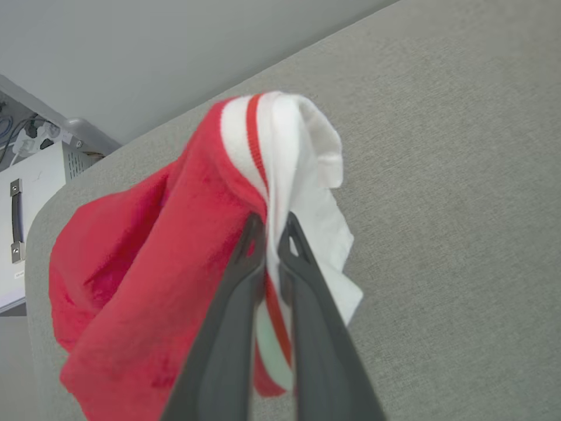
1. Estimate the camera's range to the surface at (421, 320).
232 millimetres
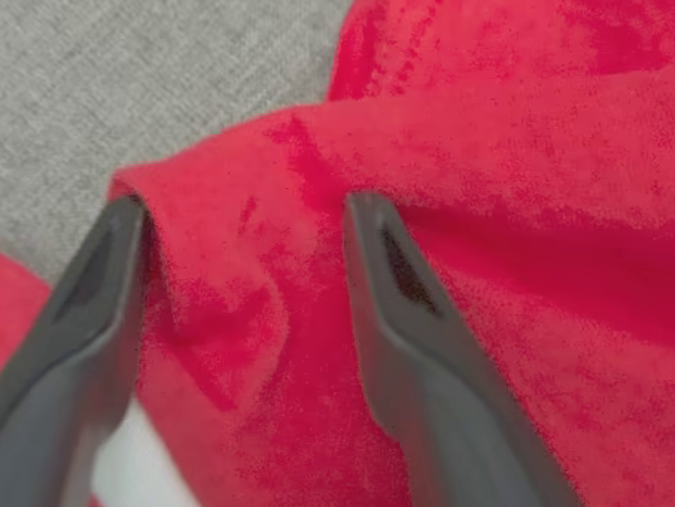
2. Estimate the camera's range to the surface at (377, 498).
101 millimetres
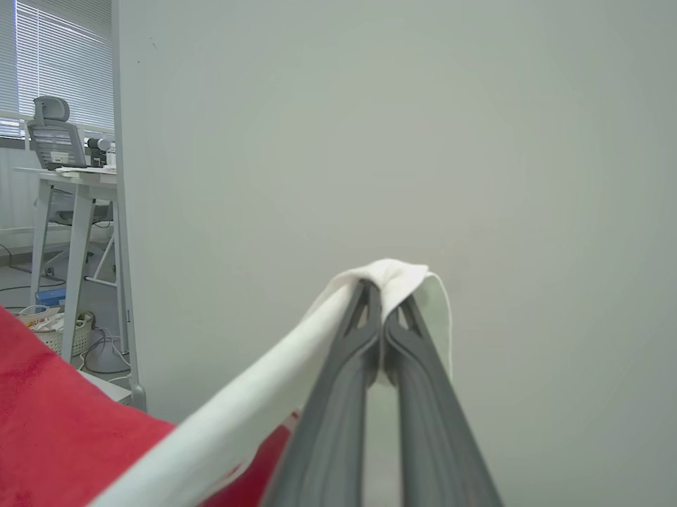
3. Estimate the camera's range to the surface at (62, 72).
2792 millimetres
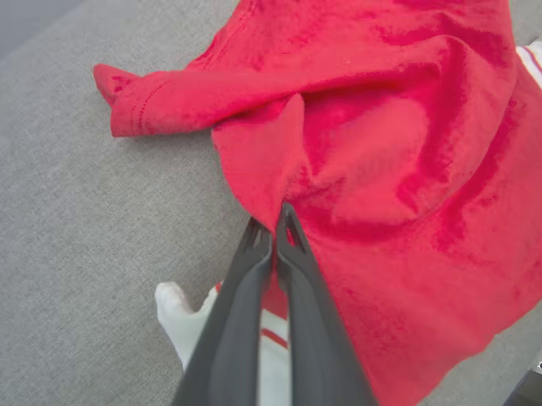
4. Estimate the camera's range to the surface at (280, 93).
178 millimetres
